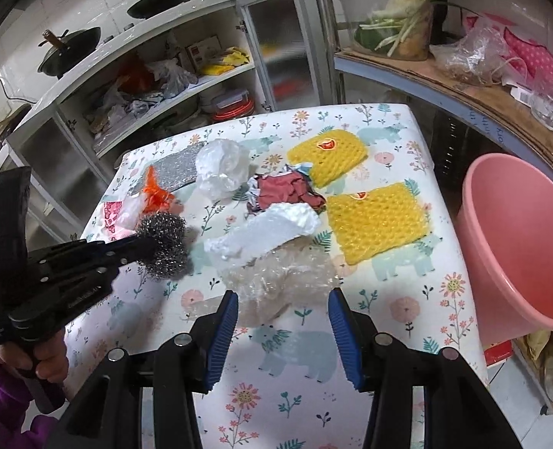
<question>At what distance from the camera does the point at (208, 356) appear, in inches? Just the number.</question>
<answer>2.7</answer>
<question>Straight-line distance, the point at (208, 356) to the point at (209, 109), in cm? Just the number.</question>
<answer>124.9</answer>
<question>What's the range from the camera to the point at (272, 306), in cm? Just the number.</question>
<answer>14.9</answer>
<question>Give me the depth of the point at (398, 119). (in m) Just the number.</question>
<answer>0.263</answer>
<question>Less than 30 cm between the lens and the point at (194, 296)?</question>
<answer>yes</answer>
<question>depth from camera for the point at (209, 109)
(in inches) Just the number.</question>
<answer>42.8</answer>
